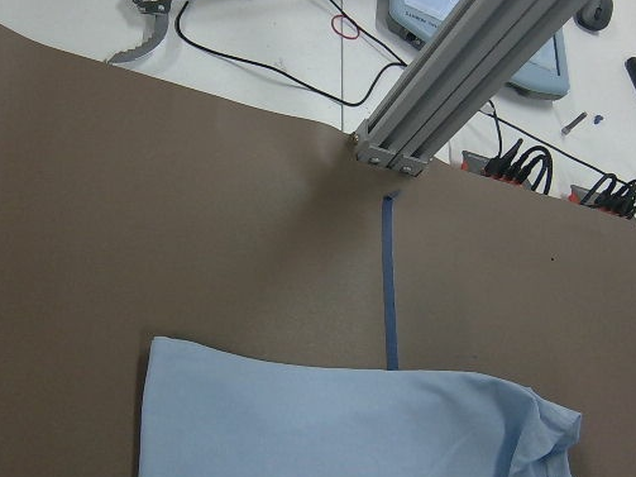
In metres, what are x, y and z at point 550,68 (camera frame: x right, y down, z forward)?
(0.342, -0.249, 0.884)

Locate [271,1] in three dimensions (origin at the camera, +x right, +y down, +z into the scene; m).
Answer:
(-0.060, -0.301, 0.756)

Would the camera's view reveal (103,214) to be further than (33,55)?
No

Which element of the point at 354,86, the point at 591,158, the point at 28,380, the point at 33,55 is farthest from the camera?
the point at 591,158

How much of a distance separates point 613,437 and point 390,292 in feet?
0.774

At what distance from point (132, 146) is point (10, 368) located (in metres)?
0.187

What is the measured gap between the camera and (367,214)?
1.688 feet

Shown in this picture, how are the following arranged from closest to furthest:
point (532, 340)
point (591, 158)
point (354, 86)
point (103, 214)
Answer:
point (103, 214)
point (532, 340)
point (354, 86)
point (591, 158)

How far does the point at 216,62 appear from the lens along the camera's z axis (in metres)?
0.671

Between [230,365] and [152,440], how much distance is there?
0.072 meters

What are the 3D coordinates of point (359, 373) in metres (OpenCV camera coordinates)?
(0.031, 0.101, 0.439)

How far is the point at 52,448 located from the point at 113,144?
0.222 m

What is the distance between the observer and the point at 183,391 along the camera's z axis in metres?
0.378

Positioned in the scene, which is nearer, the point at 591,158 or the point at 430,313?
the point at 430,313

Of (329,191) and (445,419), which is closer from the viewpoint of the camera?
(445,419)

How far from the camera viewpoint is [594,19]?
3.375ft

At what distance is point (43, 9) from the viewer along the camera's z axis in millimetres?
606

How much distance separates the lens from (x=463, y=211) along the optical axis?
1.854 feet

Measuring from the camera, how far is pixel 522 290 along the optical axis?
0.550 metres

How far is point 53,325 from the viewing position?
365mm

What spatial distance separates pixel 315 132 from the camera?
20.95 inches

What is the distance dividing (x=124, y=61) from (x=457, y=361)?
44.3 centimetres

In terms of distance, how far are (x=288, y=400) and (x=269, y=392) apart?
0.048 feet
